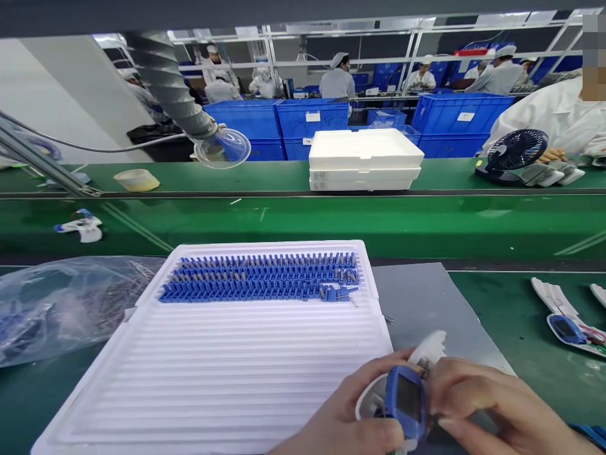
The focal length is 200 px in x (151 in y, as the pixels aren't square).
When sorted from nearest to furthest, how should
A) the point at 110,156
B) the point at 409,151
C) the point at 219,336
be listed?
the point at 219,336, the point at 409,151, the point at 110,156

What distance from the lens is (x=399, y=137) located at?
0.68 meters

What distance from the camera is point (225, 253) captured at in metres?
0.40

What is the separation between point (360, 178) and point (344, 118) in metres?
1.32

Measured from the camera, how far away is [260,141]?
5.662ft

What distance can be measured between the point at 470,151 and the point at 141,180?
238.6 cm

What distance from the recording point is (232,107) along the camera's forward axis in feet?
4.91

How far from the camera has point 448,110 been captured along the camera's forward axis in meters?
1.38

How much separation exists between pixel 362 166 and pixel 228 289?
53.6 cm

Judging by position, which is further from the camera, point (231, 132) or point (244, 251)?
point (231, 132)

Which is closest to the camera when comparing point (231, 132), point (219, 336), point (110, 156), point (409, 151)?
point (219, 336)

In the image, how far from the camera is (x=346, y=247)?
382 millimetres

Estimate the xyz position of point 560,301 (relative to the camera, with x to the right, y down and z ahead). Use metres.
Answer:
(0.440, 0.168, 0.290)

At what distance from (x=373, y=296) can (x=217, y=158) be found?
76.16 inches

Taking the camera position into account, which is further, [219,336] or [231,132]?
[231,132]

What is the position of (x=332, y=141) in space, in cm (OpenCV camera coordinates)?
(10.7, -40.0, 69.0)

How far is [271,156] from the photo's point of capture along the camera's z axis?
1.87 metres

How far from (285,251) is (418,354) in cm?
27.5

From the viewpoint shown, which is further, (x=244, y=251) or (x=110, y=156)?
(x=110, y=156)

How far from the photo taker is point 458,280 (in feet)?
1.15

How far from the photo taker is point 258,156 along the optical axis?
1.85 metres

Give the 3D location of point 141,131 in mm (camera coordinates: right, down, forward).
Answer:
(-1414, -1120, 1895)

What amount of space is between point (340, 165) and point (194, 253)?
48.1 centimetres
